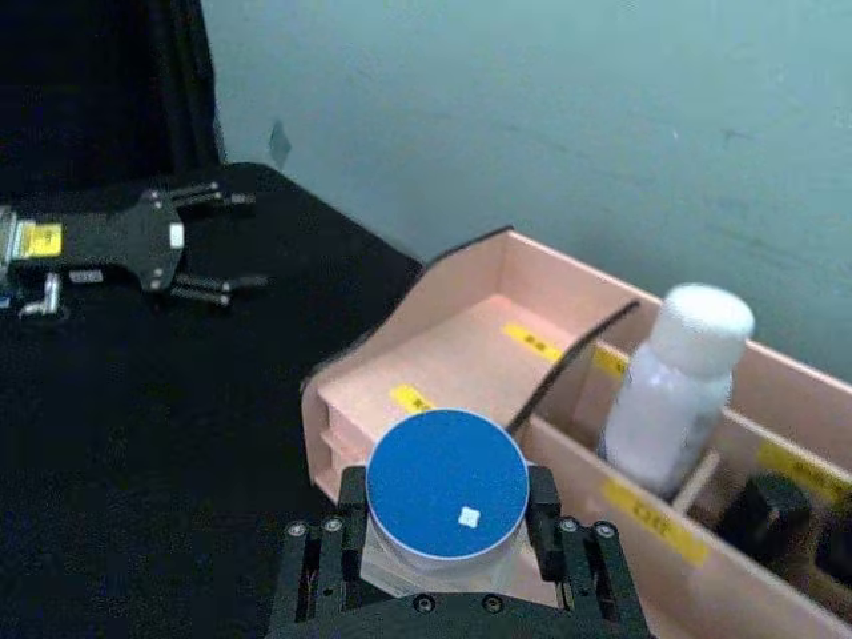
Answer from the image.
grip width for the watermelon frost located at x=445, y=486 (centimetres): 5
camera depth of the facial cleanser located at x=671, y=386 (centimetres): 22
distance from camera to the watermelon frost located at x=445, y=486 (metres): 0.15
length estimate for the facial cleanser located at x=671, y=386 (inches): 4
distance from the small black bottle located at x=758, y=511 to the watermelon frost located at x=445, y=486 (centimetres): 17
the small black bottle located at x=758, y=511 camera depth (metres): 0.23
